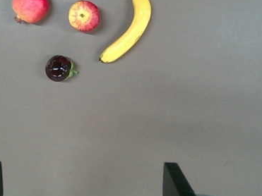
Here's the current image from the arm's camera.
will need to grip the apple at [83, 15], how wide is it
roughly 6.9 cm
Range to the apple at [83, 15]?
roughly 59.4 cm
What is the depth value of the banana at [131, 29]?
roughly 62.5 cm
